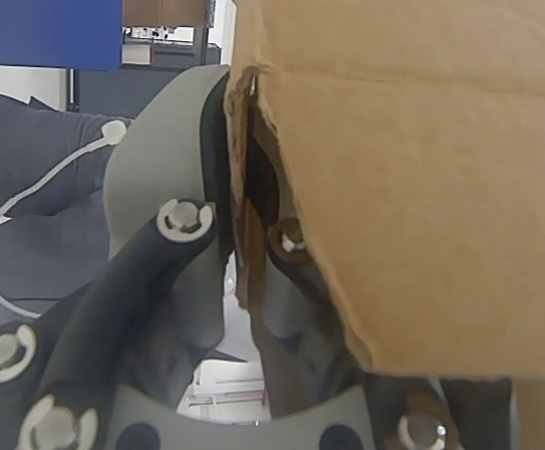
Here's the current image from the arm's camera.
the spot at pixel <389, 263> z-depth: 2.9 inches
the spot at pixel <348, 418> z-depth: 2.8 inches
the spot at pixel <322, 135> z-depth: 3.1 inches
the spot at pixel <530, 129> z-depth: 3.2 inches
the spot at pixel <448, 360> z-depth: 2.8 inches
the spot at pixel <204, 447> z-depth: 2.7 inches
